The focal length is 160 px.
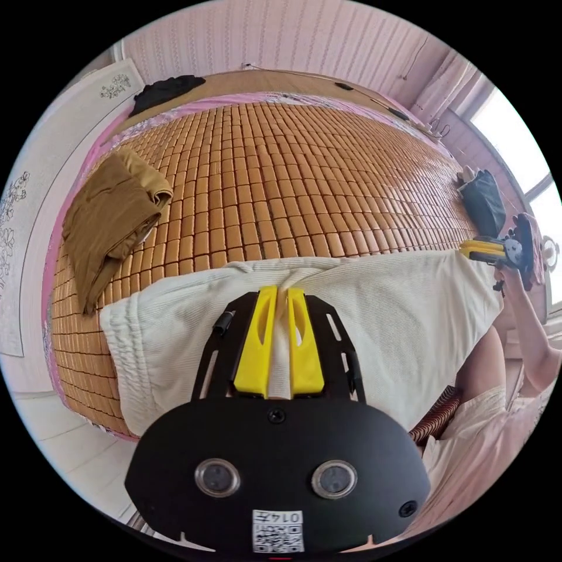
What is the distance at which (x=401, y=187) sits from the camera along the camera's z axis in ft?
1.025

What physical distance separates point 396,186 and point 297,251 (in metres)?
0.343

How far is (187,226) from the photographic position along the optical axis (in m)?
0.222

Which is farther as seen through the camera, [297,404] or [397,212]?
[397,212]

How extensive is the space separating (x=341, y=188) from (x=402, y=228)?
0.151m

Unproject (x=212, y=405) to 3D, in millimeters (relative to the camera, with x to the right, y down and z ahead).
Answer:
(-26, 43, 47)

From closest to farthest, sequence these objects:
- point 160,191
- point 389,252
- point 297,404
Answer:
point 297,404 → point 160,191 → point 389,252

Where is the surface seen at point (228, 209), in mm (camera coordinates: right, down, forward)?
(-85, -121, 234)

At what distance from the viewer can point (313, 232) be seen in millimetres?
237

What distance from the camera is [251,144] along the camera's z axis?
10.74 inches

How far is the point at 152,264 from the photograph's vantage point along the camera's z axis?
7.94 inches

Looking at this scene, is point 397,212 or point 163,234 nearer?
point 163,234

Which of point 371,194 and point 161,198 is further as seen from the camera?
point 371,194

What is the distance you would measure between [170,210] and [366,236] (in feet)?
1.117

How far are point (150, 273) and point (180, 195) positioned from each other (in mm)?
146

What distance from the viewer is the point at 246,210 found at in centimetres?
23.7

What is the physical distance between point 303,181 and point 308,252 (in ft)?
0.481

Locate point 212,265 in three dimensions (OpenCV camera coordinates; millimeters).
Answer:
(-95, -29, 210)

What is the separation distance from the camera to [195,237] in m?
0.219

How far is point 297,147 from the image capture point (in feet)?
0.931

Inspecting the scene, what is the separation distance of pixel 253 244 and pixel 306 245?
0.074m

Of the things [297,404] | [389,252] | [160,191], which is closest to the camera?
[297,404]

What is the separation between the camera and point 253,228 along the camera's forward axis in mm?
230
